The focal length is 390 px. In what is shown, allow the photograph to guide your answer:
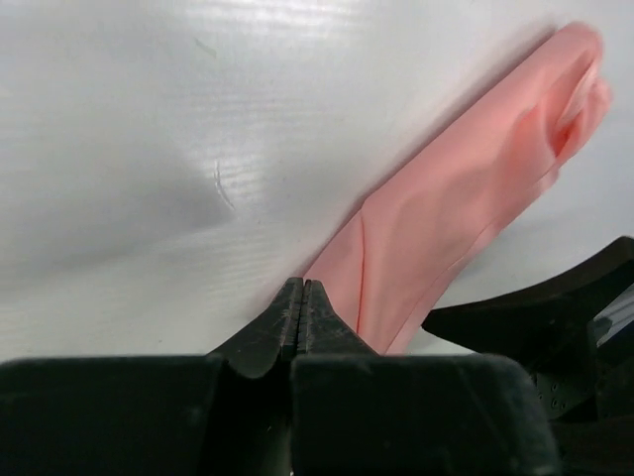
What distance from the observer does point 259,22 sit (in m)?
0.147

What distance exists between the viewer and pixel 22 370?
0.110 ft

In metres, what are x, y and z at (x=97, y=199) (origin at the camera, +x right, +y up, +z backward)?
(-0.083, 0.016, -0.144)

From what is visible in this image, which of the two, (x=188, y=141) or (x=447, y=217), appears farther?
(x=447, y=217)

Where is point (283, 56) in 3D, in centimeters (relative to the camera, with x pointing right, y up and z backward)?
(-1.5, 7.7, -15.8)

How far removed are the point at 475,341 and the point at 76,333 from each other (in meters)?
0.213

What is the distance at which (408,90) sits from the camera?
197 millimetres

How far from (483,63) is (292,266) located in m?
0.156

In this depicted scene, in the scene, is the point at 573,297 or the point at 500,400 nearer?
the point at 500,400

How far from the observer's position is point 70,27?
120 millimetres

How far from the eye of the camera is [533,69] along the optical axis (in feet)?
0.696

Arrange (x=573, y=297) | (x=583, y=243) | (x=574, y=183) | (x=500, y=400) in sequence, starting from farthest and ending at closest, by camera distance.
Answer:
(x=583, y=243)
(x=574, y=183)
(x=573, y=297)
(x=500, y=400)

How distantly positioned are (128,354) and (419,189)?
6.44 inches

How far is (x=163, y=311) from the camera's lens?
17.8 cm

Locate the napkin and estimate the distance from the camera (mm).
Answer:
[466, 188], 216 mm

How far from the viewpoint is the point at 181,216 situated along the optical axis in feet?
0.537

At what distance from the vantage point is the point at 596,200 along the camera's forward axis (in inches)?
14.22

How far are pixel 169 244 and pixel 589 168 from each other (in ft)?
1.126
